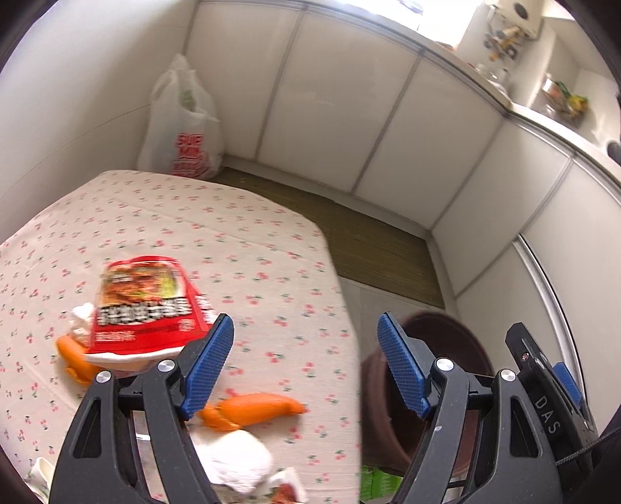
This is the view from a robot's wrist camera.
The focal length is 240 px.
Question: Figure out the depth difference between the spot at pixel x=502, y=341 and the closer spot at pixel x=222, y=241
Give it in cm.
Answer: roughly 10.8 centimetres

Question: Figure out the depth difference between the spot at pixel x=223, y=160 and the closer spot at pixel x=126, y=158
Give it in cm.
Answer: roughly 30.4 centimetres

Question: Figure out the depth difference between the spot at pixel x=228, y=156 and the closer spot at pixel x=452, y=132
Give it in cm.
Answer: roughly 20.9 centimetres

Question: Tell me the distance from the viewpoint to the spot at pixel x=372, y=192. Give it in cm.
Answer: roughly 89.8 centimetres

Question: Based on this photo, what's the distance between the spot at pixel x=222, y=241 and the spot at pixel x=372, y=192 in cm?
Answer: roughly 72.5 centimetres

